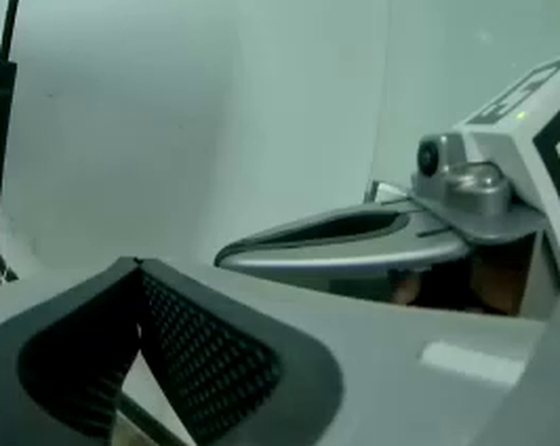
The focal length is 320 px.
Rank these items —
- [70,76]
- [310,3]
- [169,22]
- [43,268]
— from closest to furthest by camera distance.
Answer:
[310,3] < [169,22] < [70,76] < [43,268]

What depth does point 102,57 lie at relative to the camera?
878 millimetres

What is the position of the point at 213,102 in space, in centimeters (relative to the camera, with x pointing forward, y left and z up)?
(77.4, 15.6, 30.5)

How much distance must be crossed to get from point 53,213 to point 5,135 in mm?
874

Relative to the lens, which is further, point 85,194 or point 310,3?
point 85,194

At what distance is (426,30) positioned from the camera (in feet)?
1.89

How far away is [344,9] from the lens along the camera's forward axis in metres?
0.63

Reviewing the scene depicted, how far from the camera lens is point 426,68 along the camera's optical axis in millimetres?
596

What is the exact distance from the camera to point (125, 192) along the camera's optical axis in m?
0.94

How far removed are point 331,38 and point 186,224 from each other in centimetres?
59.5

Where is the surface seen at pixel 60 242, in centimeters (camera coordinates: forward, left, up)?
(111.9, 85.6, -13.8)

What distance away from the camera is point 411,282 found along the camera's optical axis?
0.14 m

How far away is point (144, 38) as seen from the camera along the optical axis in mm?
802

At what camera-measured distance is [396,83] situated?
62.4 cm

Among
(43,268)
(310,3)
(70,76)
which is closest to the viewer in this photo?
(310,3)

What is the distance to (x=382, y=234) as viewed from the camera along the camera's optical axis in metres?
0.15

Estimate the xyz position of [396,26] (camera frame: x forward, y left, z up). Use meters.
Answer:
(0.594, -0.264, 0.363)

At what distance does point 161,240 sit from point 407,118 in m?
0.70

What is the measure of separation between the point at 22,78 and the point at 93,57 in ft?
2.08

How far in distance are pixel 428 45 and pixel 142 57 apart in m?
0.77

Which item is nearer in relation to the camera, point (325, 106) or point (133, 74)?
point (325, 106)

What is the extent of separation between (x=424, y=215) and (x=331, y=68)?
0.59m

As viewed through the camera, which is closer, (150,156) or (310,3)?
(310,3)
